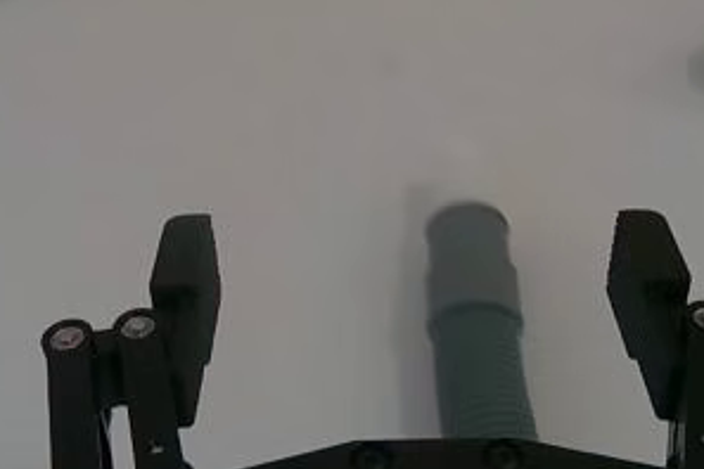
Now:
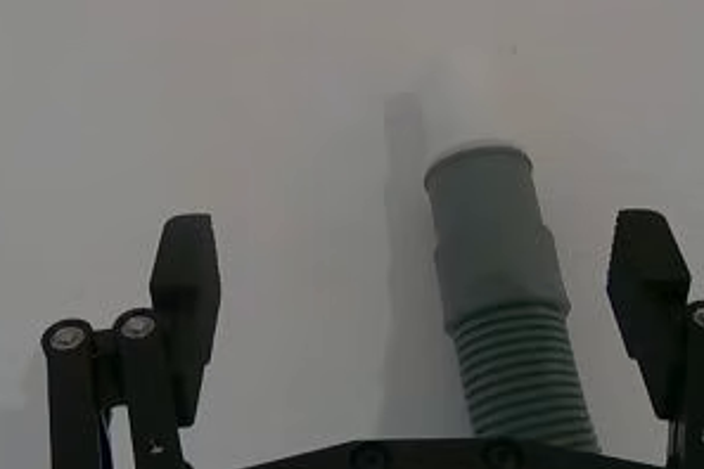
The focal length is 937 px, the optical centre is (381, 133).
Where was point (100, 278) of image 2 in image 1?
hidden
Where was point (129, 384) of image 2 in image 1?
on the gripper
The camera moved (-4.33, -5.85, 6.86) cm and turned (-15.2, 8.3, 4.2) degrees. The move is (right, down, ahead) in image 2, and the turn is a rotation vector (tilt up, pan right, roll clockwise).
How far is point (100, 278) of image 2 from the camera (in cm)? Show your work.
Same point in image 1: hidden, so can't triangulate
Depth by eye ≈ 23.1 cm
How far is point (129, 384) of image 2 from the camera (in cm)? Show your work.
Same point in image 1: it moves with the camera, so can't triangulate
Depth by eye ≈ 13.5 cm
